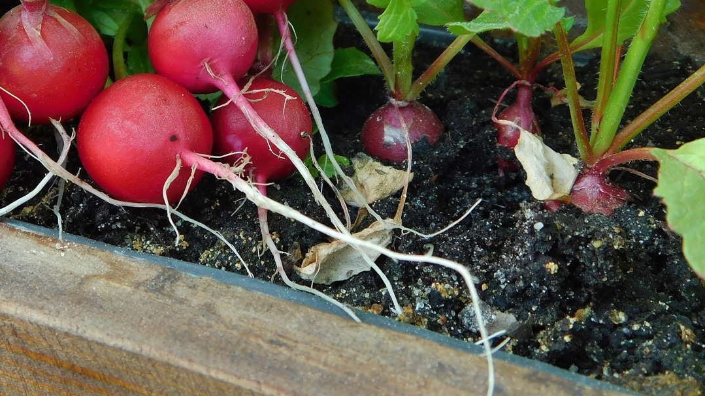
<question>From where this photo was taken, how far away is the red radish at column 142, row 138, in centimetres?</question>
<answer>~25.6 cm</answer>
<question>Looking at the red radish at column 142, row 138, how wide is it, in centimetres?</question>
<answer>~2.9 cm</answer>
